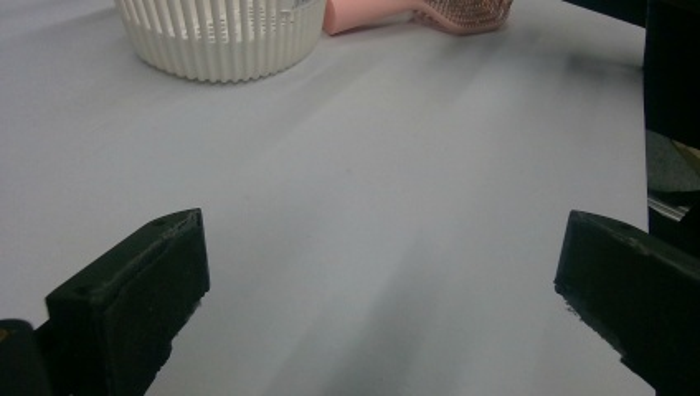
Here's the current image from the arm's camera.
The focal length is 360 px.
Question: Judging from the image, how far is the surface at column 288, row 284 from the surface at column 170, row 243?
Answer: 0.094m

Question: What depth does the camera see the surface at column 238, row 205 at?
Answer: 0.184m

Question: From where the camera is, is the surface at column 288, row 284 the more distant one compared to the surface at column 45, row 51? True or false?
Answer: false

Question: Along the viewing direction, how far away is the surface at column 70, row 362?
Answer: 0.054m

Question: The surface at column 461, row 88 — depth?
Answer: 0.293m

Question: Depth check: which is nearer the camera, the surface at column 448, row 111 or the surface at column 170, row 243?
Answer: the surface at column 170, row 243

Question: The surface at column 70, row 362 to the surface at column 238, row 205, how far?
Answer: 0.133m

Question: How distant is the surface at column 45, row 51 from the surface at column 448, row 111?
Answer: 0.281m

